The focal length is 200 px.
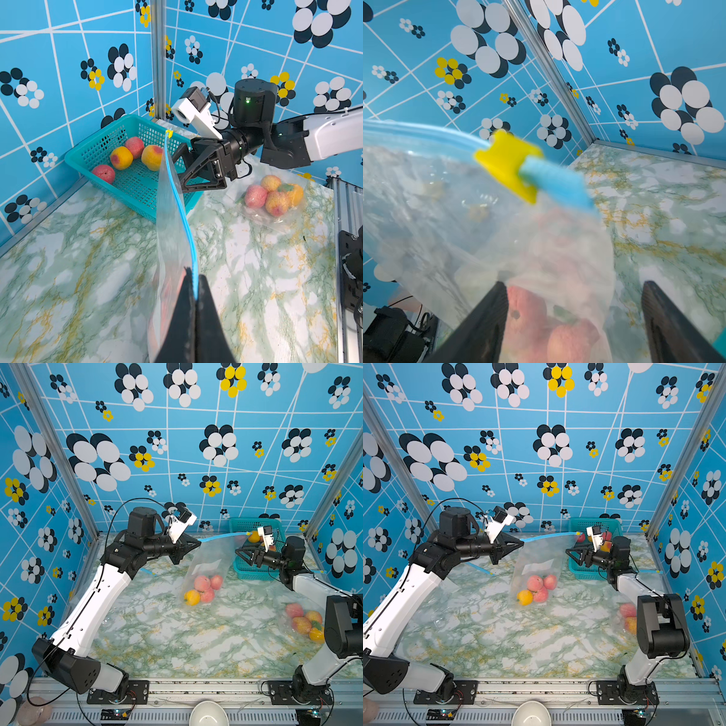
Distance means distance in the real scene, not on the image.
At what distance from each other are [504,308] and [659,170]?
479mm

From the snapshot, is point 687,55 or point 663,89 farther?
point 663,89

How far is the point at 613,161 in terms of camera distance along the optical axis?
0.612 m

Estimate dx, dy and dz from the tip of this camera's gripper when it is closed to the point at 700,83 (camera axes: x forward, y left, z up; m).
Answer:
(0.228, -0.262, 0.210)

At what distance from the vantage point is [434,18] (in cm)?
63.8

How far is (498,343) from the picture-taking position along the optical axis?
0.087 meters

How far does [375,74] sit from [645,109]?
2.472ft

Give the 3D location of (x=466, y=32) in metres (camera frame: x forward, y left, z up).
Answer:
(0.665, 0.240, 0.439)

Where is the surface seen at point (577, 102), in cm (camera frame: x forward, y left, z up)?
(74.8, -12.9, 27.8)

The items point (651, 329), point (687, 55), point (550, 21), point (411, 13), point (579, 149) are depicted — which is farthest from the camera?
point (579, 149)

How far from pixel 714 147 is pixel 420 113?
2.630ft

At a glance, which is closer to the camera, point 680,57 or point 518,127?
point 680,57

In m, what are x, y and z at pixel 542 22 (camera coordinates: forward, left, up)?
(0.617, 0.001, 0.453)

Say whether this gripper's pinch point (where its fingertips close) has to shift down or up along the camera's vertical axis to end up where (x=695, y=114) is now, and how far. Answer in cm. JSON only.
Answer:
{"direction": "up", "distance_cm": 17.2}

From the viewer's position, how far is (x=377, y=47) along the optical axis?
62.3 cm

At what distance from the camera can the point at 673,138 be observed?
45.1 centimetres

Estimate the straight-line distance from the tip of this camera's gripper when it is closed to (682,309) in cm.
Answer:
25.7

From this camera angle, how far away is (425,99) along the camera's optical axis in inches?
26.71

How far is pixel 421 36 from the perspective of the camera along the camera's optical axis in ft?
2.101

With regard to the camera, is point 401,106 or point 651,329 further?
point 401,106

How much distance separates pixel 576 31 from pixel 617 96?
18.6 centimetres

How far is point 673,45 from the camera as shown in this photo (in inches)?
12.77

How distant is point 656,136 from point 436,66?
68.0cm

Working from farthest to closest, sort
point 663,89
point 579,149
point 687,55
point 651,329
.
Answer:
point 579,149 > point 663,89 > point 687,55 > point 651,329

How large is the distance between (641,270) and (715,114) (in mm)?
295

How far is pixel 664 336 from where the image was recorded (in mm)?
69

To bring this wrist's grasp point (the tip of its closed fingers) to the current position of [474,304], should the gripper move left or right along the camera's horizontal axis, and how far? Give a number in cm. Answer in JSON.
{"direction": "left", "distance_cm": 6.1}
